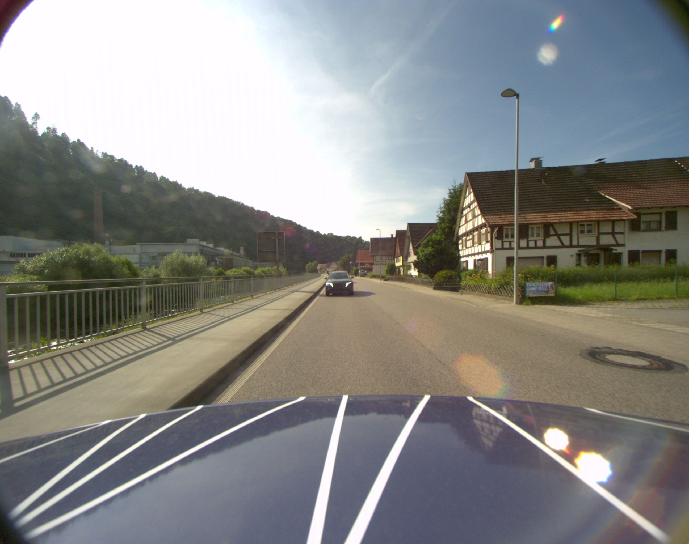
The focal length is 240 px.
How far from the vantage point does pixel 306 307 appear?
460 inches

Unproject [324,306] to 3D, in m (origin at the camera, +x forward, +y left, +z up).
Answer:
(11.86, 1.04, -1.58)

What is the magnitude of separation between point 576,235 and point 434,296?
39.0 ft

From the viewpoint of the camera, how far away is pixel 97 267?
3301cm

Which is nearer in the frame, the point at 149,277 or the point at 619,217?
the point at 619,217

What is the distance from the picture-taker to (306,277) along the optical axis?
36778 mm

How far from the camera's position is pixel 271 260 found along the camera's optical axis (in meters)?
19.7

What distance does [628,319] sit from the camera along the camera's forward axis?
6.77 metres

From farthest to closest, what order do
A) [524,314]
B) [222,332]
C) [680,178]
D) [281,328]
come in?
[680,178] → [524,314] → [281,328] → [222,332]

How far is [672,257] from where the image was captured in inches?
640

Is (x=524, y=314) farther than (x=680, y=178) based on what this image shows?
No

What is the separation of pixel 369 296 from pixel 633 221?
60.5 feet

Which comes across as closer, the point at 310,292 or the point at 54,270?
the point at 310,292

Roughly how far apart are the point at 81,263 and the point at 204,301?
1520 inches

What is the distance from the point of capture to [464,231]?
24.4m

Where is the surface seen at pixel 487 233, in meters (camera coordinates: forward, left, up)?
(18.79, -11.01, 3.18)

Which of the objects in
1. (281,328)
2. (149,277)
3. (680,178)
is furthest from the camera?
(149,277)

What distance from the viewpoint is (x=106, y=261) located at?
116 ft

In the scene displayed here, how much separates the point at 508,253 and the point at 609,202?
326 inches

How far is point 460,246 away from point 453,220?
345 cm

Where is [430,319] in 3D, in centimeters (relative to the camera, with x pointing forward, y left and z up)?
(832, -292, -153)

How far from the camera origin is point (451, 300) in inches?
478

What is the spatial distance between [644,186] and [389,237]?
162ft
